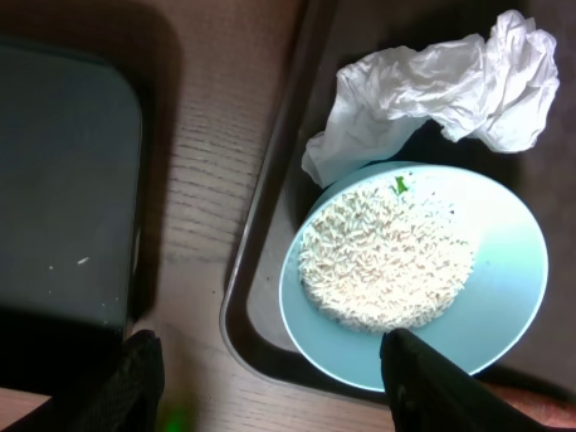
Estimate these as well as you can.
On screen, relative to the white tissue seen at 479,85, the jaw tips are lower.
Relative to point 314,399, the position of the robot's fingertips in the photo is higher.
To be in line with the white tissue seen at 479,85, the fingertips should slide 8 cm right.
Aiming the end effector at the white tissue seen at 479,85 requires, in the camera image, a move up.
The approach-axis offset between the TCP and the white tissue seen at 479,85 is 9 cm.
